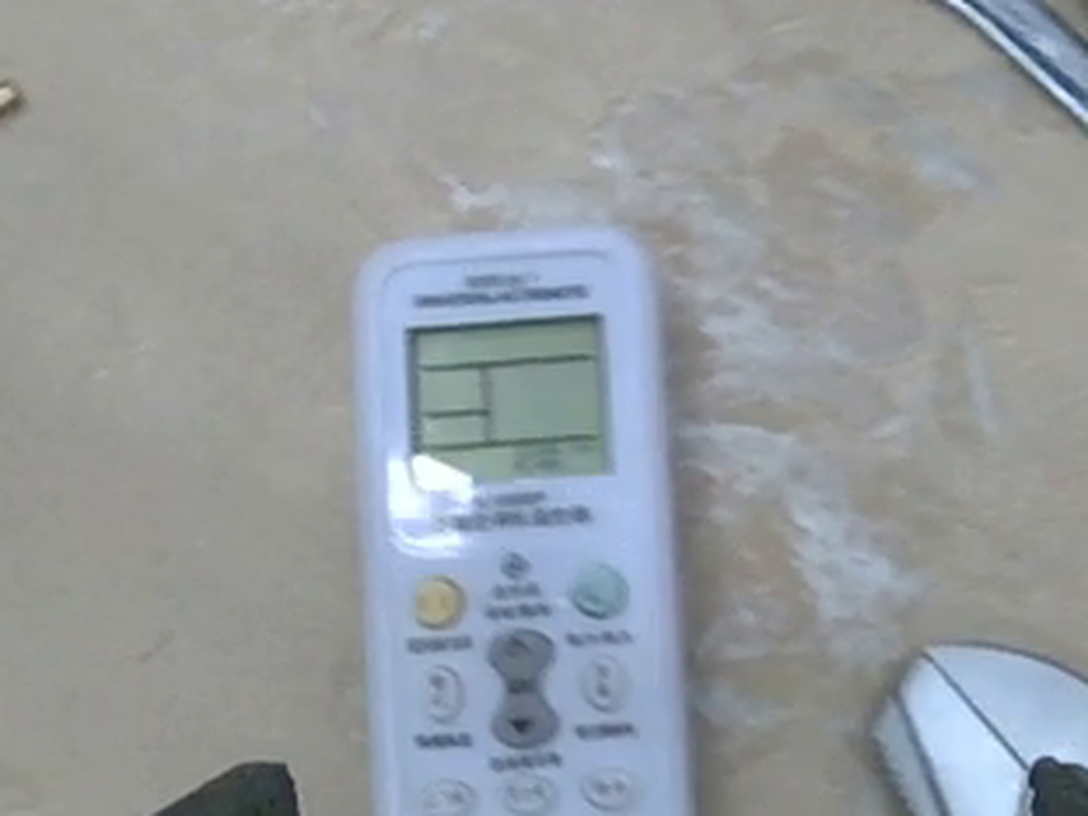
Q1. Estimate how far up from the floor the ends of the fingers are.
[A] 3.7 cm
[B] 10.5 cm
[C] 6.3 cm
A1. B

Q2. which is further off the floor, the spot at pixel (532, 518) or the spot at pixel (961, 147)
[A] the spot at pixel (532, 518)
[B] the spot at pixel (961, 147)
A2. A

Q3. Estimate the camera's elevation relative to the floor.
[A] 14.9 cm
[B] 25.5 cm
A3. B

